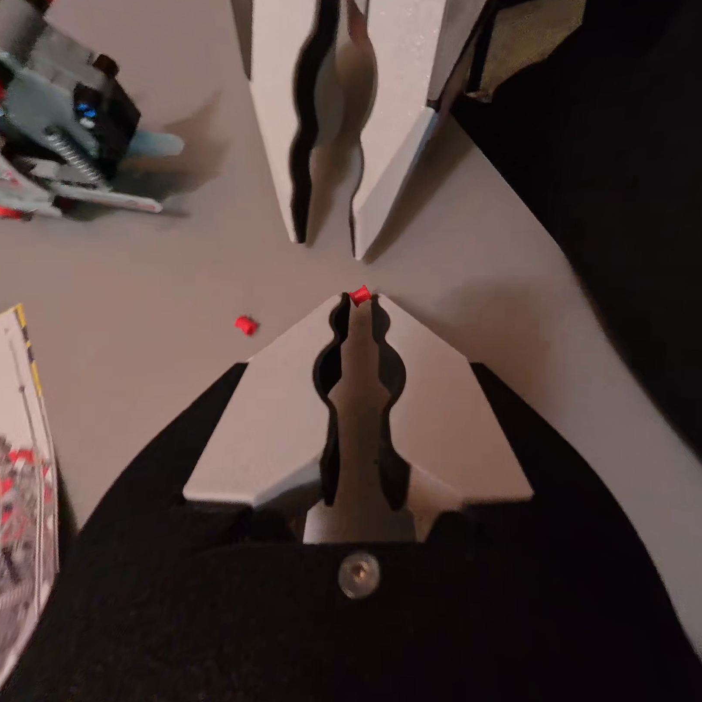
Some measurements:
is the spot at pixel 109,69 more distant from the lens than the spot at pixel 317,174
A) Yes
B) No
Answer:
B) No
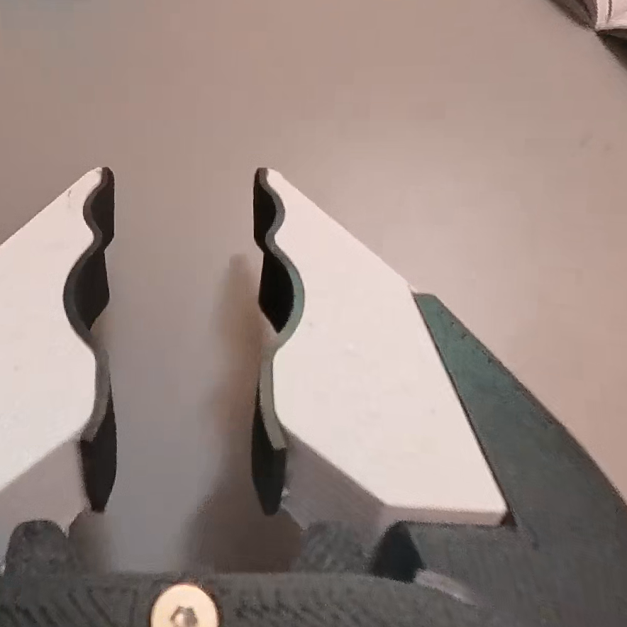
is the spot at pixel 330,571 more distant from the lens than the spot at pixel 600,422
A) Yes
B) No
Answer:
B) No
